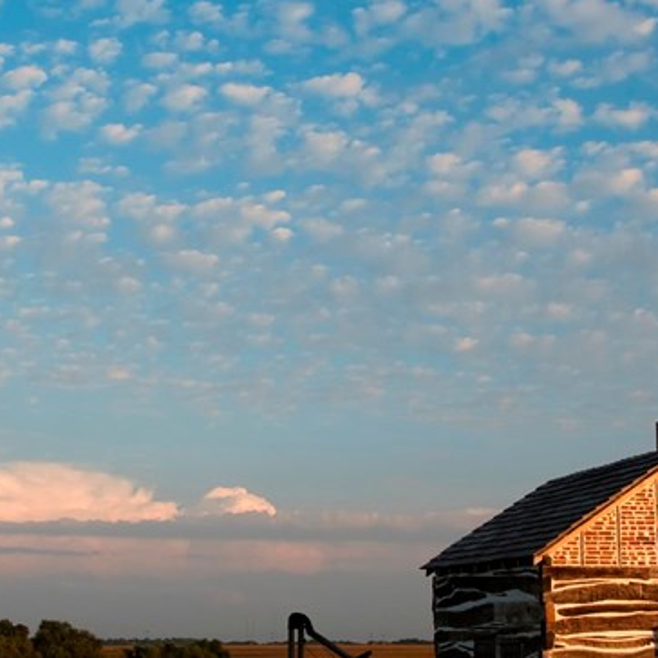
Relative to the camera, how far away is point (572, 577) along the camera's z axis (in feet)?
77.9

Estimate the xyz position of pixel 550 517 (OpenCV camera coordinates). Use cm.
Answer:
(409, 350, 2531)

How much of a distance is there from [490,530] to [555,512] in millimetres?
2473

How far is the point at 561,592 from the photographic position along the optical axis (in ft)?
77.5

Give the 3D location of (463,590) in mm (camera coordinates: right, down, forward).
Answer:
(2614, 5077, 26591)

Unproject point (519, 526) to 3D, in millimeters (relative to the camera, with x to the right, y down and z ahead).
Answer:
(3670, 3815, 26357)

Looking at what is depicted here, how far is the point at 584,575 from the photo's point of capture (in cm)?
2384

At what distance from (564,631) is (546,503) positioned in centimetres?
407

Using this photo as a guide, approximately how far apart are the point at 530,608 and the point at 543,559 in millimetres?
1049

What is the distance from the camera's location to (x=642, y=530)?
24390 millimetres

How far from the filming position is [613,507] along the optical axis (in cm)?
2426

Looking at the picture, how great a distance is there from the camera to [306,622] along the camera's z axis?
32725 mm

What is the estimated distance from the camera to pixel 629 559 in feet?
79.3

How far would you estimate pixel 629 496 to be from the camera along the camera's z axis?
2441 centimetres

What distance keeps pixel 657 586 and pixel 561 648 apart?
7.22ft

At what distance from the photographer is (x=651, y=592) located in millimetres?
24131
